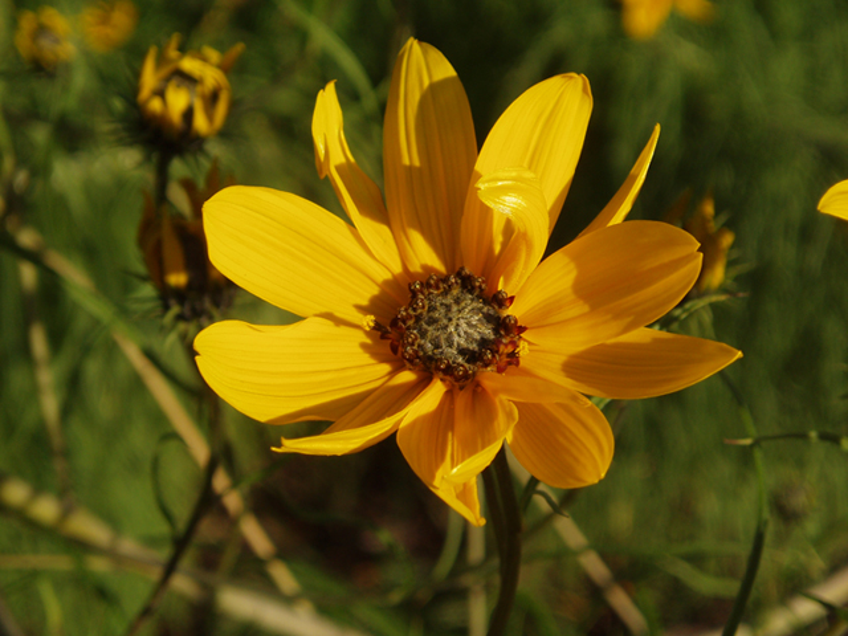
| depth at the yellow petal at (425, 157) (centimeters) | 9.6 |
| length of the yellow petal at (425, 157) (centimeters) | 2.4 |
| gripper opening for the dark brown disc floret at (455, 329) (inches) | 0.6 |
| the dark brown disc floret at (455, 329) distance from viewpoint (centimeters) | 9.7 |
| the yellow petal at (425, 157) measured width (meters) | 0.010 |
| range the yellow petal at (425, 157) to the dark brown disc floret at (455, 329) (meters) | 0.019 |
